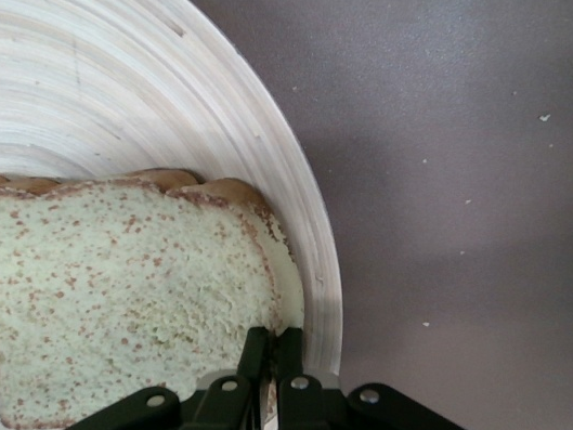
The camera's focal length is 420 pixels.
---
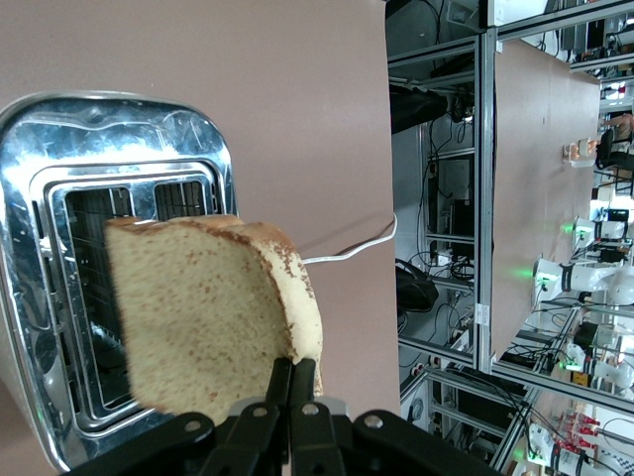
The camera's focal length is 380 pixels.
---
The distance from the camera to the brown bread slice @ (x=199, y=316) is 17.8cm.
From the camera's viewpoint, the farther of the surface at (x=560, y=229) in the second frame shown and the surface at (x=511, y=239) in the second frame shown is the surface at (x=560, y=229) in the second frame shown.
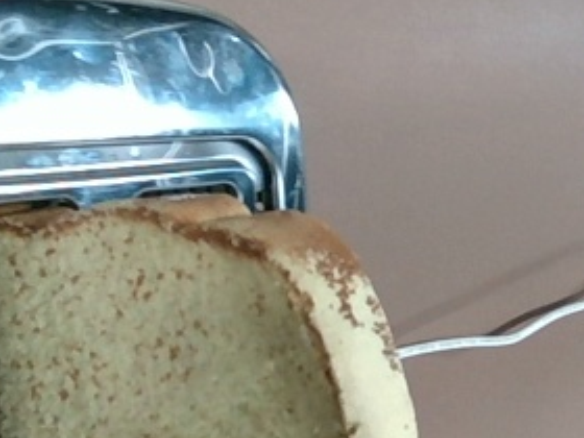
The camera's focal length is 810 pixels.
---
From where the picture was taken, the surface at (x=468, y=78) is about 59.9cm away.
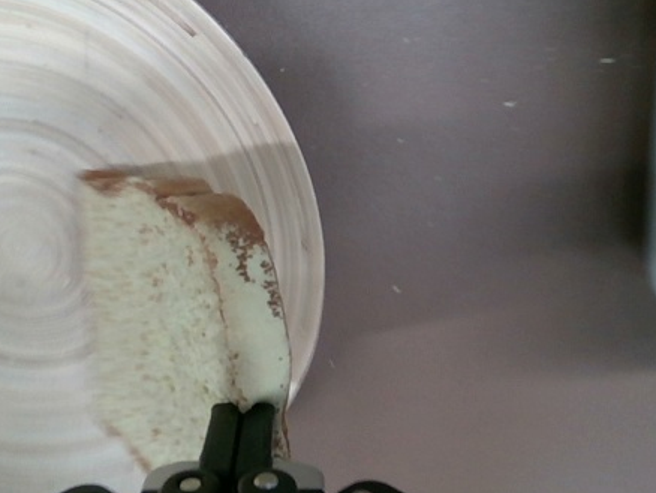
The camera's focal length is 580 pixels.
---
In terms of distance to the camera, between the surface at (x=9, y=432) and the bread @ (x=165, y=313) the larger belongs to the surface at (x=9, y=432).
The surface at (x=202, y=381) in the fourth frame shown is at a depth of 15.9cm.
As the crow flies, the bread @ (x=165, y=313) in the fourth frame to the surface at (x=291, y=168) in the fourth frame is 10.1cm.
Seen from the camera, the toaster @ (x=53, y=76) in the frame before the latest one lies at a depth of 22.3cm.
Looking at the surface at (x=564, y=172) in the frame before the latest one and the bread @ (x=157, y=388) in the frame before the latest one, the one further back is the surface at (x=564, y=172) in the frame before the latest one.
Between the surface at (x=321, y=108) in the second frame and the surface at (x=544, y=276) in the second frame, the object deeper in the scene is the surface at (x=544, y=276) in the second frame.
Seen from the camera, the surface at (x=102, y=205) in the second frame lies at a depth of 26.2cm.
